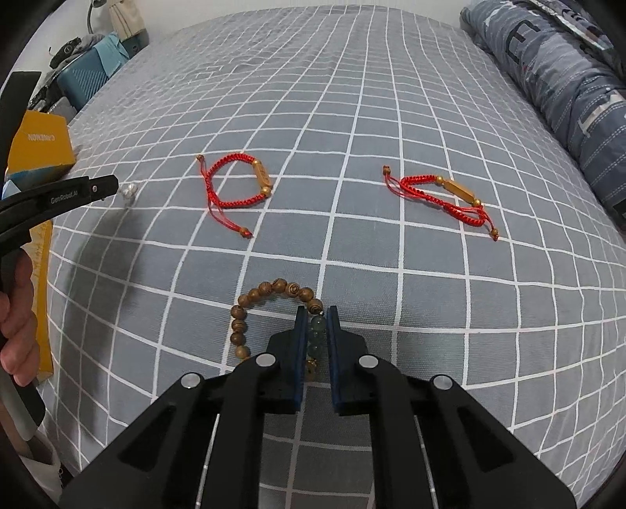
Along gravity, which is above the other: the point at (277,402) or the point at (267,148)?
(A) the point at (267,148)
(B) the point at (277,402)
B

